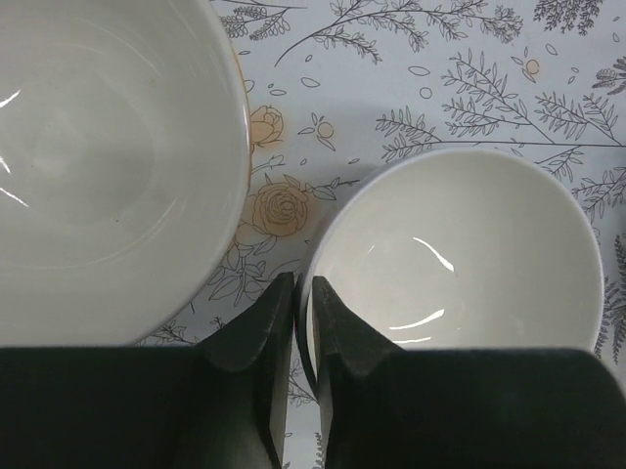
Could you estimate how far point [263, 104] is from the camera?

0.179 m

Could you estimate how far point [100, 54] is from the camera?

0.113 m

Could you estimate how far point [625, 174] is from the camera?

0.215 m

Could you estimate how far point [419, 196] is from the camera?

0.159 m

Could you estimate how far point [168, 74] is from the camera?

0.105 m

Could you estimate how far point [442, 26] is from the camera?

0.189 m

